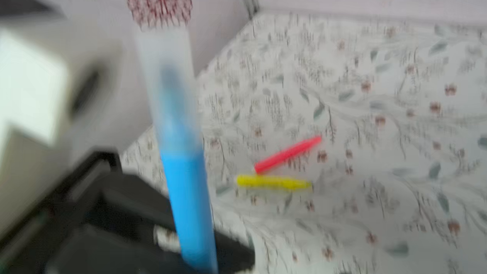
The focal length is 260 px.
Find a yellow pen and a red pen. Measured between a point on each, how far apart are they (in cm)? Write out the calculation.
Yellow pen: at (274, 182), depth ≈ 39.8 cm
Red pen: at (288, 155), depth ≈ 41.8 cm
Gap across the image ≈ 4.6 cm
Depth gap = 41.8 - 39.8 = 2.0 cm
Straight-line distance = √(gap across the image² + depth gap²) = √(4.6² + 2.0²) = 5.0 cm
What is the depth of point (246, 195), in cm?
41.3
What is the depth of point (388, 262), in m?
0.297
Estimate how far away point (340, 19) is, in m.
0.585
